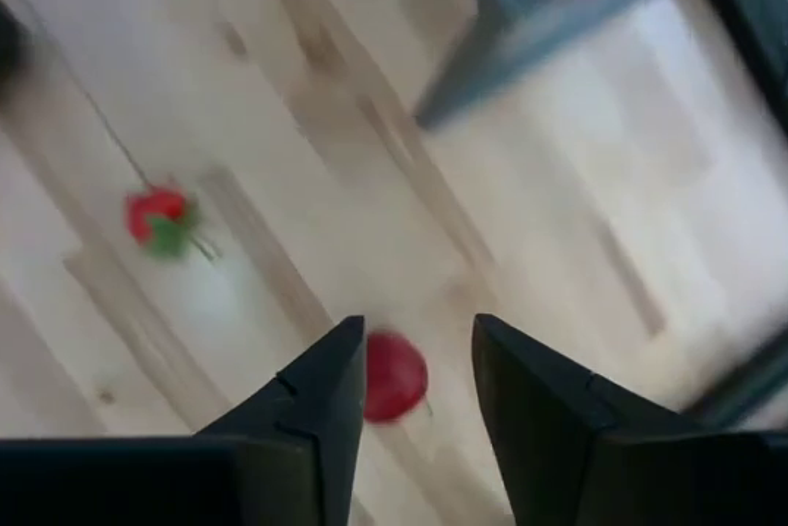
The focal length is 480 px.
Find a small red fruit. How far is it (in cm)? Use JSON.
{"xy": [393, 375], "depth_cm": 23.1}
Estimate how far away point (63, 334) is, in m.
0.248
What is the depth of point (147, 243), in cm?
23.1
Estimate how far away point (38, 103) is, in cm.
24.8
